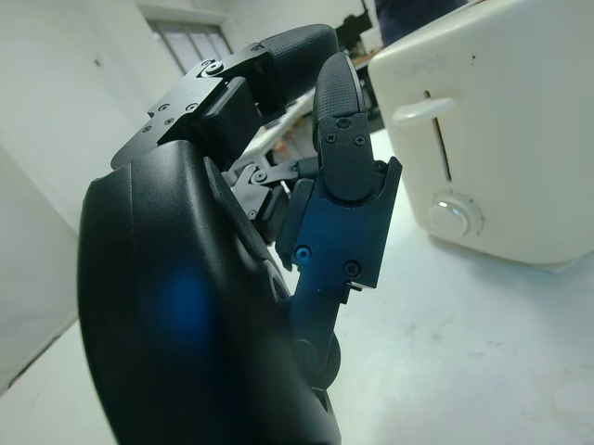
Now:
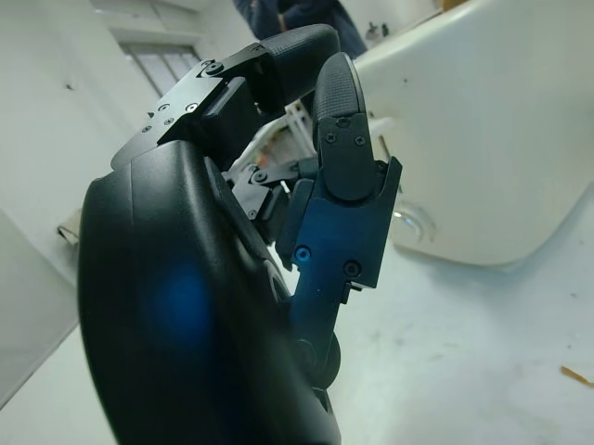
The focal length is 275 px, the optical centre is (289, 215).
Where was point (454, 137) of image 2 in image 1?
[521, 123]
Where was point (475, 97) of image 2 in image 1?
[550, 80]
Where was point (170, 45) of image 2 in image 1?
[197, 25]
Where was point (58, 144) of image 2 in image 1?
[86, 120]
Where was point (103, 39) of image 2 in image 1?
[131, 16]
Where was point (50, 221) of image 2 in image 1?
[78, 194]
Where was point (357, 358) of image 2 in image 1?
[389, 349]
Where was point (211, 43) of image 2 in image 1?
[237, 22]
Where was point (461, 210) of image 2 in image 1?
[517, 204]
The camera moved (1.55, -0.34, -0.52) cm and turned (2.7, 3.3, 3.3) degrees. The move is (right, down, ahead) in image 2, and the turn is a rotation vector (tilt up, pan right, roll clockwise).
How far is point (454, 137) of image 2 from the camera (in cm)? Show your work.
Same point in image 1: (521, 123)
Lens distortion: small
With the camera's turn undone = (521, 123) rotated by (-2.7, -3.3, -3.3) degrees = (487, 129)
Disparity in x = 487 − 454 = 33 px
Pixels from centre = 487 − 289 = 198 px
Depth = (focal length × move right − pixels from centre × move ahead) ÷ disparity = (275 × 1.55 − 198 × (-0.52)) ÷ 33 = (426.25 − (-102.96)) ÷ 33 = 529.21 ÷ 33 = 16.0 cm
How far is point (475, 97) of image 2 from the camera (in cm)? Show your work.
Same point in image 1: (550, 80)
Lens distortion: too large to triangulate
Depth ≈ 13.8 cm
